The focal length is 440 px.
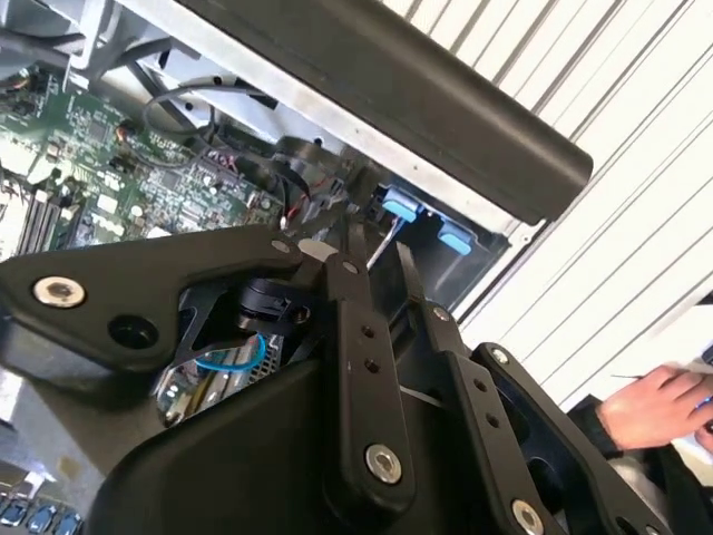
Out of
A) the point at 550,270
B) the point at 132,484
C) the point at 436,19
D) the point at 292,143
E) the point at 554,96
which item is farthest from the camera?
the point at 550,270

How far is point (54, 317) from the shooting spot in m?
0.06

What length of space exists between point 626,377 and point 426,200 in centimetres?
57.3

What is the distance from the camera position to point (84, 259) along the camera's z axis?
76 millimetres

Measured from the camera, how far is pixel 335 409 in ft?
0.24

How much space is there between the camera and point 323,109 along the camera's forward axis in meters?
0.17

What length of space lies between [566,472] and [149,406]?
0.270ft

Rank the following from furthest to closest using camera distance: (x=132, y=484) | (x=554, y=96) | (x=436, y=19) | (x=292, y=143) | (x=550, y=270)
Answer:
(x=550, y=270) > (x=554, y=96) > (x=436, y=19) > (x=292, y=143) > (x=132, y=484)

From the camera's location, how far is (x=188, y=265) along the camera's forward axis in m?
0.09

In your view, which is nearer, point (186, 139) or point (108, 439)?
point (108, 439)

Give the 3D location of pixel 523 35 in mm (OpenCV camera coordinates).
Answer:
(116, -159, 301)

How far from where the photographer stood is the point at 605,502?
3.19 inches

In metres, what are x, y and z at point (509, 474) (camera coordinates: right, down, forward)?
(0.026, 0.035, 0.074)

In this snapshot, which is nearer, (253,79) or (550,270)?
(253,79)

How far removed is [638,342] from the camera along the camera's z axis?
44.3cm

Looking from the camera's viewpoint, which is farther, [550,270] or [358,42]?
[550,270]

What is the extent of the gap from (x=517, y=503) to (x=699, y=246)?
0.42 m

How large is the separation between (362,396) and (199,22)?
0.487ft

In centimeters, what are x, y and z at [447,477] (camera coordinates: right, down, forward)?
(1.6, 3.7, 7.7)

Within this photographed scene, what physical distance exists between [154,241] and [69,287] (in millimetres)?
22

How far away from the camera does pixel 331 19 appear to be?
157mm

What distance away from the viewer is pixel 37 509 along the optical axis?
36.3 cm

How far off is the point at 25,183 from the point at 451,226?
333mm
